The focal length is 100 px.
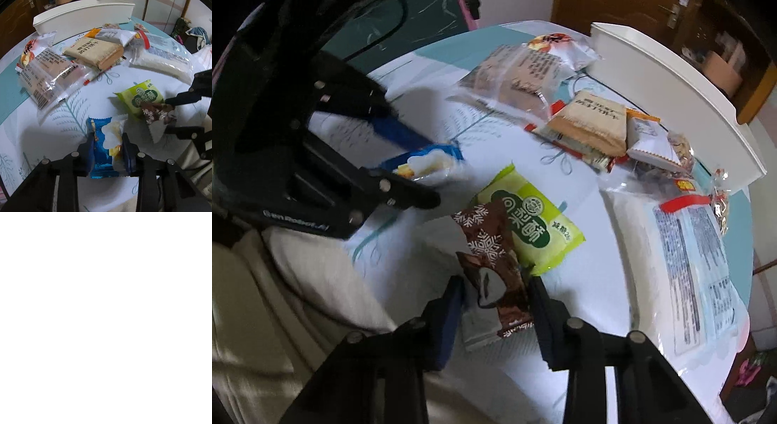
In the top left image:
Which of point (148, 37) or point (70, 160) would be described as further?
point (148, 37)

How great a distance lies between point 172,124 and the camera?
10.8 centimetres

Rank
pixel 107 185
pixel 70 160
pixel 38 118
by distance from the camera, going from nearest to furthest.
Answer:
pixel 70 160 < pixel 107 185 < pixel 38 118

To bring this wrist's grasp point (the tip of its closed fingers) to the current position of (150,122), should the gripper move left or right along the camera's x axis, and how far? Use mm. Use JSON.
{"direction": "right", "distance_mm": 51}

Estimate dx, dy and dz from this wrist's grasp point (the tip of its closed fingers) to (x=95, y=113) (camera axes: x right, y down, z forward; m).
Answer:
(-0.015, -0.031, 0.008)

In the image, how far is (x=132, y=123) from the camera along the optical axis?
128 mm

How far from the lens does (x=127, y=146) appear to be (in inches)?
3.42

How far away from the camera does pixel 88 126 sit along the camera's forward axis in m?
0.13

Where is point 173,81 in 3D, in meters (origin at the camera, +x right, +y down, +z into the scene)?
(0.132, -0.049, 0.160)

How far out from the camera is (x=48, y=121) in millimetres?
132

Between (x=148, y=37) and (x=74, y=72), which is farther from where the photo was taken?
(x=148, y=37)

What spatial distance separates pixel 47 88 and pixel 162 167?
14.7cm

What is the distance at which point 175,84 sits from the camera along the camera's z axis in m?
0.16

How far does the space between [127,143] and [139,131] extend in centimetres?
3.9

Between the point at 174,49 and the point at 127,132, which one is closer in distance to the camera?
the point at 127,132

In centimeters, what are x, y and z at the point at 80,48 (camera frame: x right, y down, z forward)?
(-4.6, -10.4, 15.5)

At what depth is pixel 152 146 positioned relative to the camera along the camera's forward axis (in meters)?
0.12

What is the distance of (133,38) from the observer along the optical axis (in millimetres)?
156

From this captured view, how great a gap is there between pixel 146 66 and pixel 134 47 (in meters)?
0.04

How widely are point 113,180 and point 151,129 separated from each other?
8.0 centimetres

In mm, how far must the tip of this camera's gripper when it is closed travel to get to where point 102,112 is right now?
33

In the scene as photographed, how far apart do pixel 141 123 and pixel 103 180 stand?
91mm

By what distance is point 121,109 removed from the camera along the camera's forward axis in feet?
0.46

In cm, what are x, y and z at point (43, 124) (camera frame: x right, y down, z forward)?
(-9.5, 2.8, 13.0)

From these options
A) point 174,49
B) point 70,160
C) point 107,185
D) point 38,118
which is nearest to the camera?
point 70,160

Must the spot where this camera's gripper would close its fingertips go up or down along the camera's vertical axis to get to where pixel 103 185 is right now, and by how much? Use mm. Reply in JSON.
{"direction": "down", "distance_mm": 60}

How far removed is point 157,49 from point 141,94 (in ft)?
0.39
